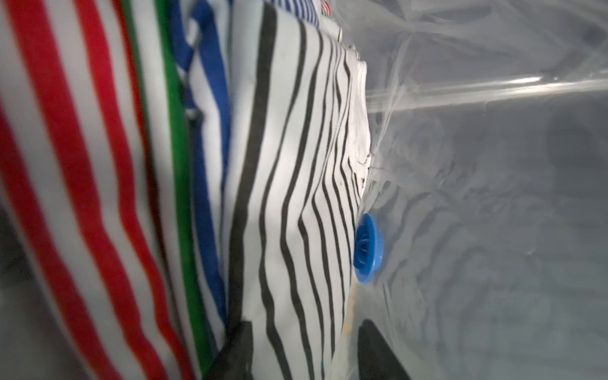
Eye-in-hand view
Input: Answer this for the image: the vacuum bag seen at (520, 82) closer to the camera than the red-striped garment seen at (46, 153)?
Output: No.
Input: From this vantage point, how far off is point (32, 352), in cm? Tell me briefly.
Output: The depth of point (32, 352) is 6.4 cm.
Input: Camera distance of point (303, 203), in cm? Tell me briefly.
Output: From the lens, point (303, 203) is about 13.9 cm away.
